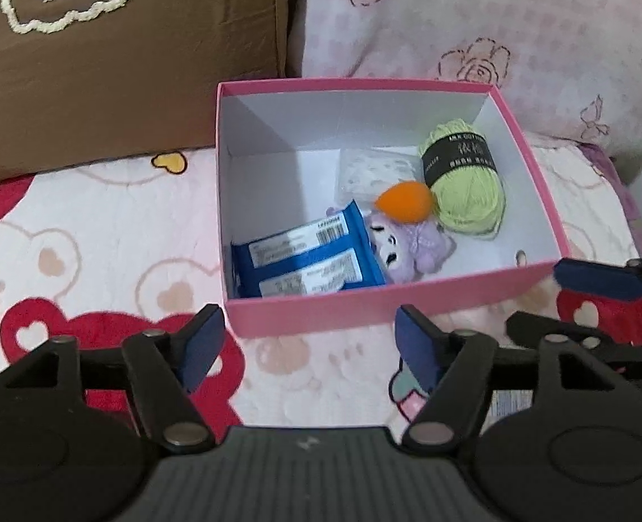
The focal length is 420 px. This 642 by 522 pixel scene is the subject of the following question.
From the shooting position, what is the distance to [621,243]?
1.482 ft

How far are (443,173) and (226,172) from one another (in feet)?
0.70

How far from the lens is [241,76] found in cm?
36.7

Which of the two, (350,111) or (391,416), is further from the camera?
(350,111)

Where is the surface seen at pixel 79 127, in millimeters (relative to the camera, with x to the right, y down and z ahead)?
(-249, -132, 362)

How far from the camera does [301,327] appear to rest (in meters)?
0.35

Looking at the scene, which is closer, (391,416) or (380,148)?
(391,416)

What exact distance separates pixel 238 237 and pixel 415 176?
0.640ft

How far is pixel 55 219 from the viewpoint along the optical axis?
384 millimetres

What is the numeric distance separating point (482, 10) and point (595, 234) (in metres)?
0.31

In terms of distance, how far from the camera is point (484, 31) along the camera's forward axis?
1.234 ft

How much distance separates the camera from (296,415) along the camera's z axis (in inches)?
13.76

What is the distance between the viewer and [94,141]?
38.2 centimetres

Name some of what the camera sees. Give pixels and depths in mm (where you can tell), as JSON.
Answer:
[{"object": "orange sponge", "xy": [405, 201], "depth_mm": 380}, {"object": "clear packet", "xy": [371, 168]}, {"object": "pink box", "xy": [380, 303], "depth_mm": 316}, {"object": "purple plush", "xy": [405, 245], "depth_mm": 385}, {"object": "green yarn ball", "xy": [466, 189], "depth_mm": 384}, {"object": "small white packet", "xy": [506, 402]}]

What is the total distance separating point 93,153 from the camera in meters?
0.40

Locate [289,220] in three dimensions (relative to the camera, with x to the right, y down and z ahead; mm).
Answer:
(-32, -41, 421)

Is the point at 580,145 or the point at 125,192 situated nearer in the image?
the point at 125,192

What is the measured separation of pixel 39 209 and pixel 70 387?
41.6 centimetres
